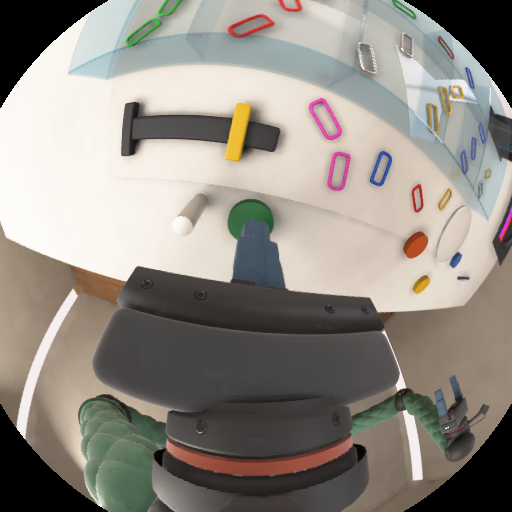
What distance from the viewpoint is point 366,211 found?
0.162 meters

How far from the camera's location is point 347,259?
206 millimetres

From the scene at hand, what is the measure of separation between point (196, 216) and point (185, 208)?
0.44 inches

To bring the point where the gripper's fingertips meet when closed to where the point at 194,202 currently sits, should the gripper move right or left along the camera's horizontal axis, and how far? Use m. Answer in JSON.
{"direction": "left", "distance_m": 0.049}

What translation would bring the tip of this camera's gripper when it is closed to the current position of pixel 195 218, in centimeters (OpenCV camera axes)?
(-4.3, -0.6, -2.7)

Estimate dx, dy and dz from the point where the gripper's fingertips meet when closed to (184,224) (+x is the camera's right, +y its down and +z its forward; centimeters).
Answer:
(-4.9, -0.1, -3.4)

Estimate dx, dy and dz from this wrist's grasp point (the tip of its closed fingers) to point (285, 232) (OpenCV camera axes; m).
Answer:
(0.032, -0.003, 0.031)

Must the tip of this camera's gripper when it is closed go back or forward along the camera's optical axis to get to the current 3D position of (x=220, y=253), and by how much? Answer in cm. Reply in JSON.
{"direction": "forward", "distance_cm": 4.6}

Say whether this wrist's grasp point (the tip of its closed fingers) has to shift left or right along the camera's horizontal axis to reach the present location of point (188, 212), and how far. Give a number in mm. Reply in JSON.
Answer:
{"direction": "left", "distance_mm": 48}

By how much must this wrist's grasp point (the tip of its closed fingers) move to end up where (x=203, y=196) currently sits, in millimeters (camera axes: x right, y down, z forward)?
(-47, -33, 0)

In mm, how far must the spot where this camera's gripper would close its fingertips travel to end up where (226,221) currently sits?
38

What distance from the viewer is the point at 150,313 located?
0.049 meters

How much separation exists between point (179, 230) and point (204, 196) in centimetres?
5.0

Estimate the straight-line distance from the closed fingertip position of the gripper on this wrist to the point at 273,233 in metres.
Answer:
0.037

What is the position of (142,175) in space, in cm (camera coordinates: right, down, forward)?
(-10.9, -7.8, 13.5)

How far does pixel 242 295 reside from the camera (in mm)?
63

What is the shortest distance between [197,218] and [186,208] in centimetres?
1.2

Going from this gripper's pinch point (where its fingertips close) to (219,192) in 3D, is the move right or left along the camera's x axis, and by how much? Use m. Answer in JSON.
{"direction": "left", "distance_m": 0.032}

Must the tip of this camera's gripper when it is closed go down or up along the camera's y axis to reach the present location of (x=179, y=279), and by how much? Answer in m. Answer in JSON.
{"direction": "down", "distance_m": 0.030}

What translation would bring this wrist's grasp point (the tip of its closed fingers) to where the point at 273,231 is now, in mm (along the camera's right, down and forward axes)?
(19, -4, 30)
